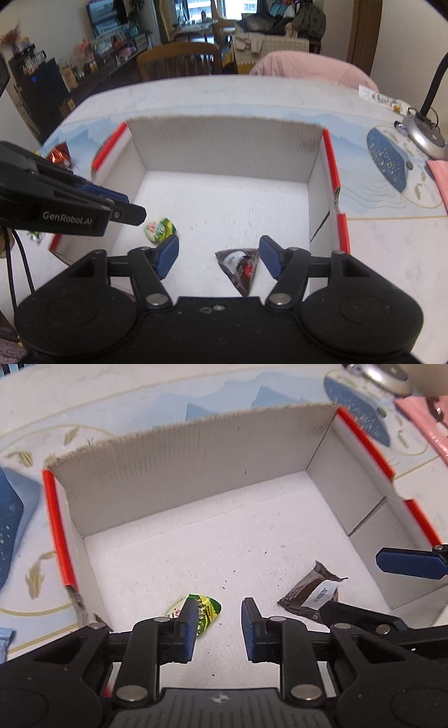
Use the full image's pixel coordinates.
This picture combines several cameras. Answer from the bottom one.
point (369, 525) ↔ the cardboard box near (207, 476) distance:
6.9 in
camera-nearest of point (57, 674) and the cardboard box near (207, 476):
point (57, 674)
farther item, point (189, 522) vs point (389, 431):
point (389, 431)
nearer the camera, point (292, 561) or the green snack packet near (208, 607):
the green snack packet near (208, 607)
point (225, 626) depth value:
10.2 in
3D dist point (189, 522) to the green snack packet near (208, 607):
3.7 in
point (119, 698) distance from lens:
2.3 in
